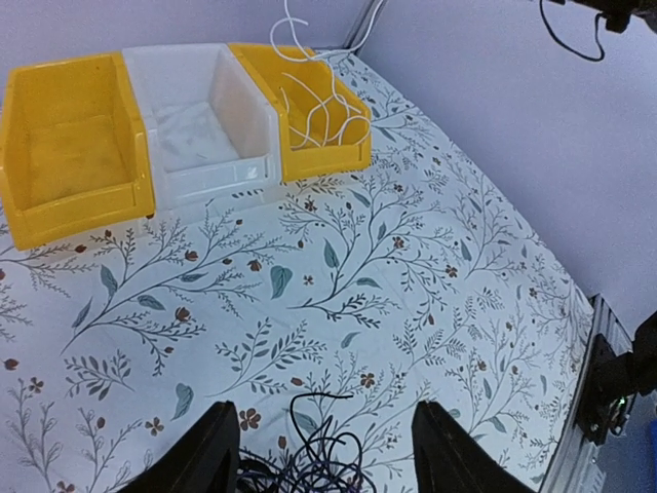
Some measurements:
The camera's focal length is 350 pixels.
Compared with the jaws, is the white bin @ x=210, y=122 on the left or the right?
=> For the white bin @ x=210, y=122, it's left.
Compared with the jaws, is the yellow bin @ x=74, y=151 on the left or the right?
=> For the yellow bin @ x=74, y=151, it's left.
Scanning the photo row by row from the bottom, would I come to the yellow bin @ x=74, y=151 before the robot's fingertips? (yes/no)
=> No.
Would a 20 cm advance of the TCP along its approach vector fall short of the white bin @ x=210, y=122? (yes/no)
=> Yes
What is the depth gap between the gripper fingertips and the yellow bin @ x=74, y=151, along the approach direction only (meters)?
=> About 0.23 m along the axis.
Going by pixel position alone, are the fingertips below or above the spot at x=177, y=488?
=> The fingertips appear above the spot at x=177, y=488 in the shot.
